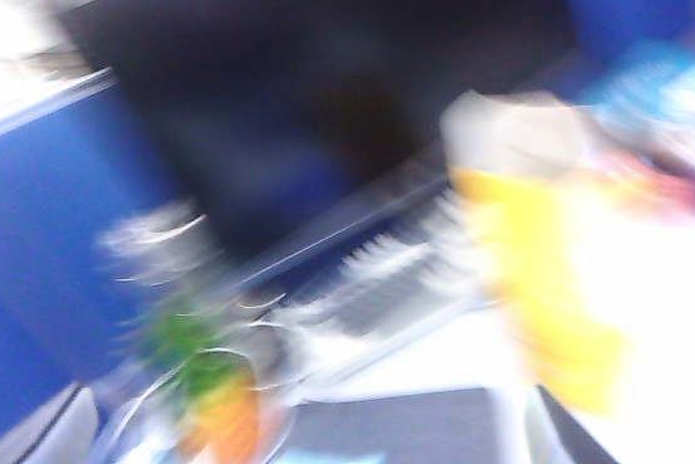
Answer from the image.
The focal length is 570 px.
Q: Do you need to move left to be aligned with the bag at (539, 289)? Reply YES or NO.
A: NO.
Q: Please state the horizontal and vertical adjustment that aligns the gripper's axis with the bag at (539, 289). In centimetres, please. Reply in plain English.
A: Shift 16.0 centimeters right and 25.5 centimeters down.
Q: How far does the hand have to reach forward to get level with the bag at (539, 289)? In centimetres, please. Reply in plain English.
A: Something like 31.6 centimeters.
